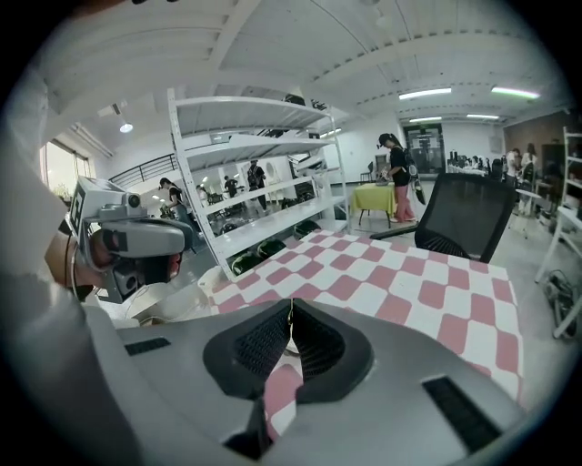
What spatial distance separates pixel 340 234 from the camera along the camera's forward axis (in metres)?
0.621

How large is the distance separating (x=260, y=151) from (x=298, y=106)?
70.4cm

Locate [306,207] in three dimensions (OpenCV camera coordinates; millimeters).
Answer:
(202, -337, 1859)

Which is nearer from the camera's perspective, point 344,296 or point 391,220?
point 344,296

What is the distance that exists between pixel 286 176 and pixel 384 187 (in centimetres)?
327.1

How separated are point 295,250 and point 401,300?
426mm

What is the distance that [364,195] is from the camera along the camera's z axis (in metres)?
2.092

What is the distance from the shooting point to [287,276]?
449 millimetres

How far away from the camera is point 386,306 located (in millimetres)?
254

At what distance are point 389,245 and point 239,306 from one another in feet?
1.801

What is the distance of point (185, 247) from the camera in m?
0.124

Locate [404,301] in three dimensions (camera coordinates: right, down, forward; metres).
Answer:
(0.257, 0.159, 0.244)

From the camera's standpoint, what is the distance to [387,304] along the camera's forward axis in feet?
0.840

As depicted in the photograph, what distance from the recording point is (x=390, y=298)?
265 millimetres

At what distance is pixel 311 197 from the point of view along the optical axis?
2.554 m

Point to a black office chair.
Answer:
[467,216]

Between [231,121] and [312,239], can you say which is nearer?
[312,239]
